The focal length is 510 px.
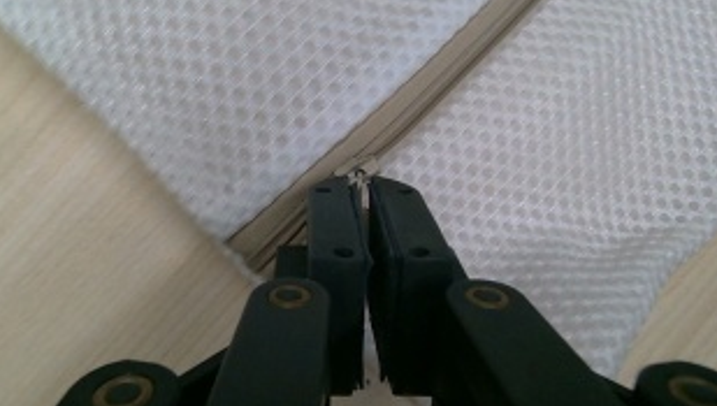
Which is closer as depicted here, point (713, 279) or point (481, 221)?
point (481, 221)

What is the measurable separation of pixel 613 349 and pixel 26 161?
0.141m

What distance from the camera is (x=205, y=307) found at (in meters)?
0.118

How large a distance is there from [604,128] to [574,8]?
0.034m

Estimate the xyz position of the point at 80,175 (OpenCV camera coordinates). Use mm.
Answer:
(-67, -7, 117)

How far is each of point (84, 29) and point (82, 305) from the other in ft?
0.203

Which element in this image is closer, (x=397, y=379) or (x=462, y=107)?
(x=397, y=379)

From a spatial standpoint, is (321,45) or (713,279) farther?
(713,279)

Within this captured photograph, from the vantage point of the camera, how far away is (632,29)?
14.0 centimetres

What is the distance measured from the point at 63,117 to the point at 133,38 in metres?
0.030

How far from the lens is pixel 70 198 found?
116 mm

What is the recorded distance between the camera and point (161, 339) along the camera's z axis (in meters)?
0.115

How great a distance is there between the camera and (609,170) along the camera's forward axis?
0.127 metres

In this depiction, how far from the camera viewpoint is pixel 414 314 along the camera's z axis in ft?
0.264

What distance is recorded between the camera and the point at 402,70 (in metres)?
0.119

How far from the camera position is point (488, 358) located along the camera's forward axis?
0.062 m

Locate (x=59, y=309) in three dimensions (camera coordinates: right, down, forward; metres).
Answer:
(-0.070, 0.025, 0.112)
